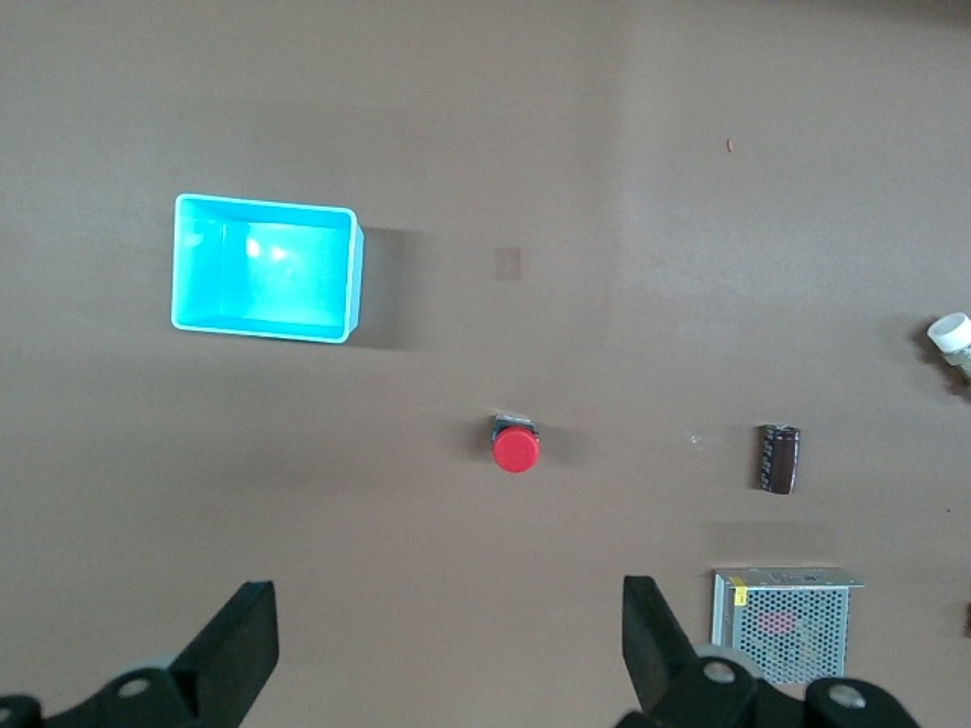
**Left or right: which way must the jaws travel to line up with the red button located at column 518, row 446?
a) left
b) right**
b

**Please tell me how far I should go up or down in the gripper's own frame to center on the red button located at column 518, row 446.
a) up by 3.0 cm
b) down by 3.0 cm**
b

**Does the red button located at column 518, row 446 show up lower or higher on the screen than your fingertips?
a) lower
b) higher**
b

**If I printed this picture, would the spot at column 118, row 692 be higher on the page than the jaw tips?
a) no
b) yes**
a

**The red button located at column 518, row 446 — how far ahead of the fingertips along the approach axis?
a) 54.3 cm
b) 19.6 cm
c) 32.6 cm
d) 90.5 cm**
c

